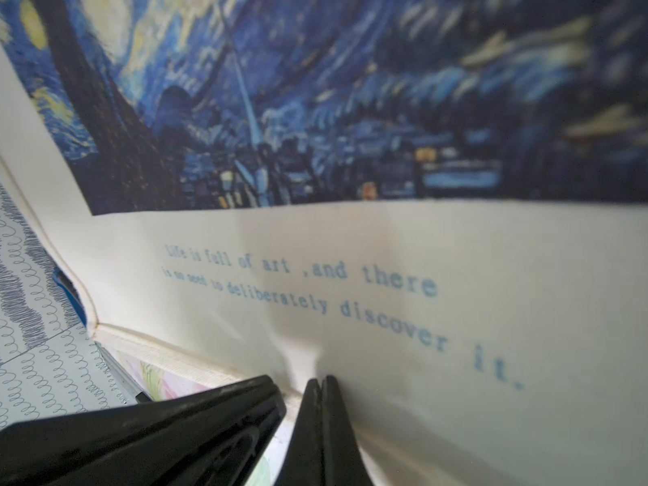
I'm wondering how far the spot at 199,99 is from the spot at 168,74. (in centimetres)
roughly 1.2 cm
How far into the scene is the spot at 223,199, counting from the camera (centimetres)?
roughly 8.1 cm
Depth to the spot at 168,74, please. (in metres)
roughly 0.071 m
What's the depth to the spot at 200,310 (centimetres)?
roughly 12.2 cm
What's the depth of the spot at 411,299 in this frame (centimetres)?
roughly 6.1 cm
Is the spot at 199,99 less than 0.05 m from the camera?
no
